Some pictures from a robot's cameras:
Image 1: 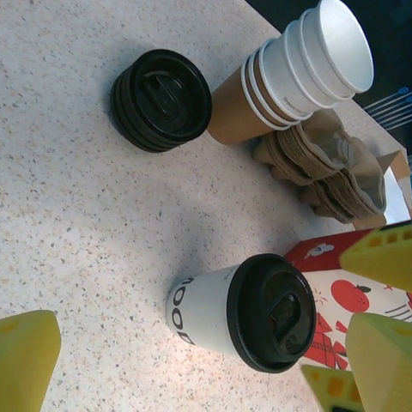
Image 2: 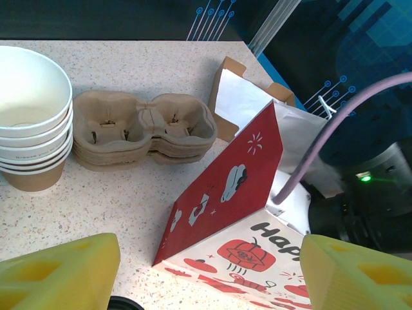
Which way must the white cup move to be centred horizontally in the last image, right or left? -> right
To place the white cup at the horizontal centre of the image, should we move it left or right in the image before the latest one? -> left
